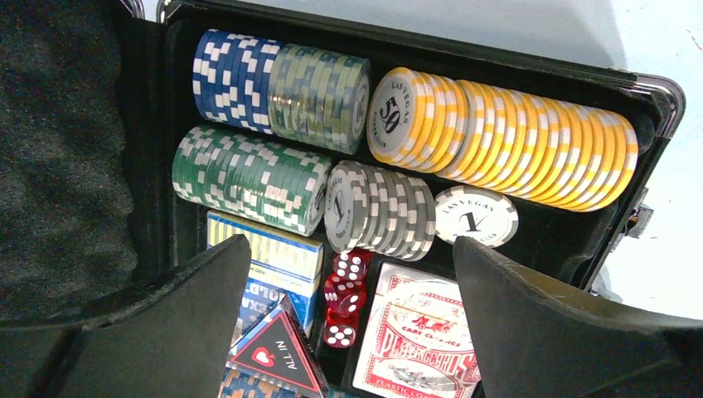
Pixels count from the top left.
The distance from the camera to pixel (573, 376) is 2.7 inches.
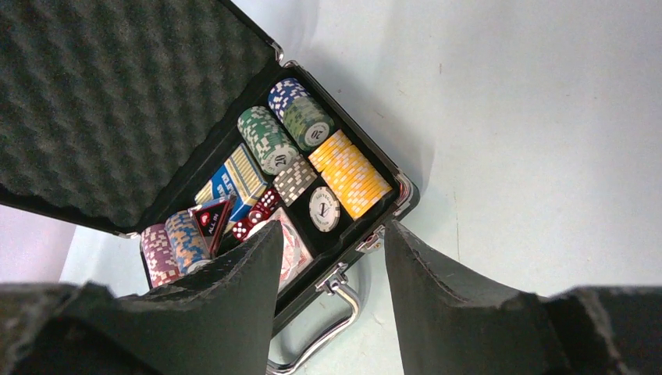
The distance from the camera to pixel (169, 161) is 15.2 inches.
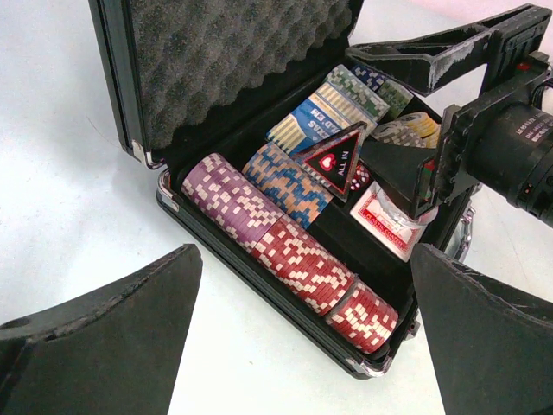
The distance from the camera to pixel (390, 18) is 22.0 inches.
